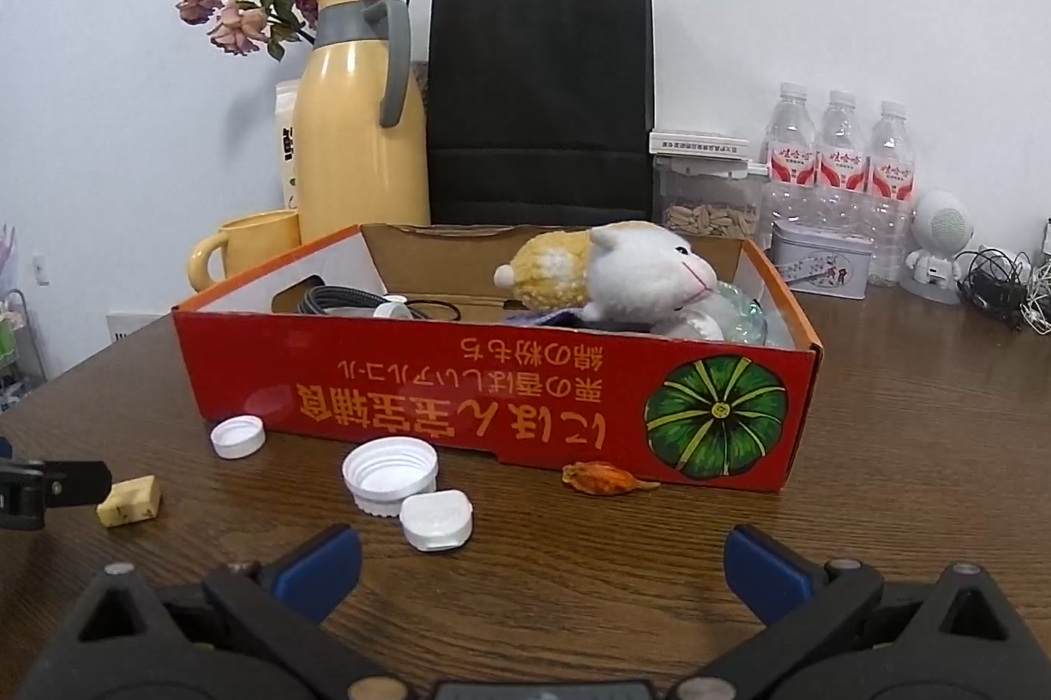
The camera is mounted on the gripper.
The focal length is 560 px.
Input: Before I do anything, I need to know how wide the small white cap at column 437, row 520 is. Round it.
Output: 1 in
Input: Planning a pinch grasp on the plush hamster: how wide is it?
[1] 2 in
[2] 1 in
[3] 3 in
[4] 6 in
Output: 1
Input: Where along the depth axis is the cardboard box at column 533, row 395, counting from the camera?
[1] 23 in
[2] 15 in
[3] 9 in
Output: 3
